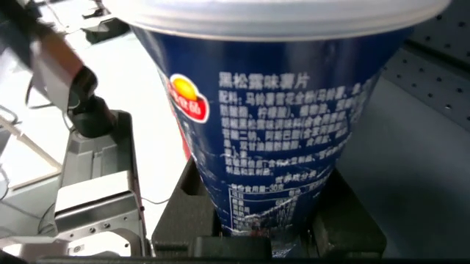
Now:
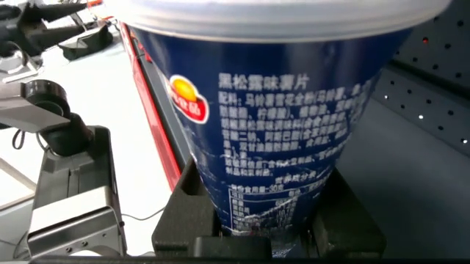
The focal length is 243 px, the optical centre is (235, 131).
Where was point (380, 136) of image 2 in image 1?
[423, 136]
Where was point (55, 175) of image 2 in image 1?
[79, 156]
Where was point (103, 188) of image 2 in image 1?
[126, 172]
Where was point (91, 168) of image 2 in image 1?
[114, 152]
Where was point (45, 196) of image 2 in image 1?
[70, 176]
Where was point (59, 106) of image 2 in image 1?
[86, 90]
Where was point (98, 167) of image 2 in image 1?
[120, 151]
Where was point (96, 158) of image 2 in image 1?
[119, 143]
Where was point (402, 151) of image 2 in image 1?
[450, 154]
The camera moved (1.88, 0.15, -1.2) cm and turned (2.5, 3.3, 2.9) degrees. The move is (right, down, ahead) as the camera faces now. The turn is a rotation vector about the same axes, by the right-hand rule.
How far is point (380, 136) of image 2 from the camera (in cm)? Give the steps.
Same point in image 1: (423, 136)
Lens distortion: small
With the camera's turn undone = (423, 136) rotated by (-2.5, -3.3, -2.9) degrees = (402, 137)
Parallax in x = 402 - 380 = 22 px
Pixels from centre = 402 - 235 = 167 px
Depth = (focal length * move right - pixels from centre * move ahead) / parallax = (243 * 1.88 - 167 * (-1.2)) / 22 = (456.84 - (-200.4)) / 22 = 657.24 / 22 = 29.9 cm
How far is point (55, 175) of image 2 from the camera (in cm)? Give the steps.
Same point in image 1: (79, 156)
Lens distortion: small
With the camera's turn undone = (79, 156) rotated by (-2.5, -3.3, -2.9) degrees = (59, 177)
Parallax in x = 59 - 55 = 4 px, too small to triangulate
Depth ≈ 49.7 cm
